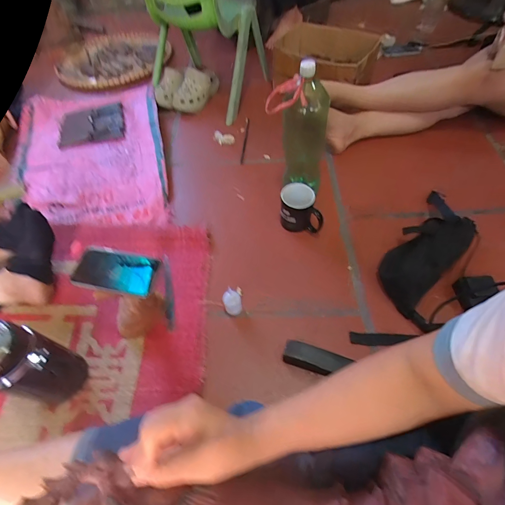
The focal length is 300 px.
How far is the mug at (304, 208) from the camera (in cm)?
76.5
